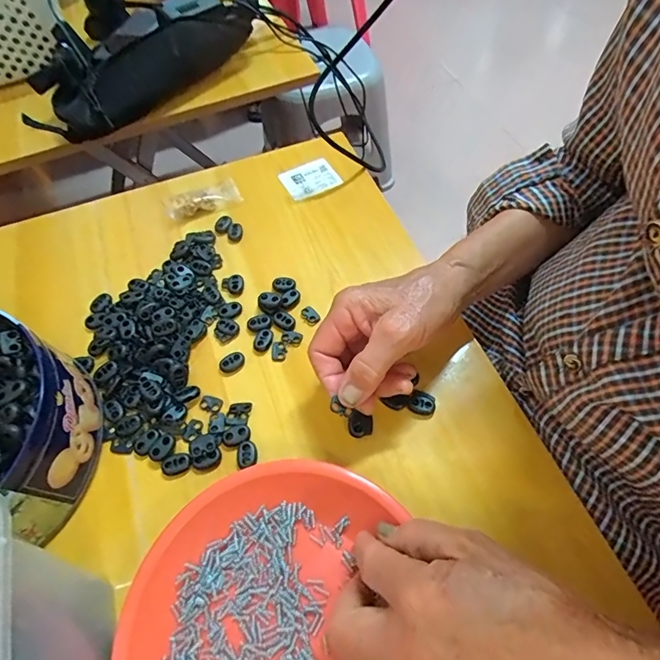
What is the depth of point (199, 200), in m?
0.463
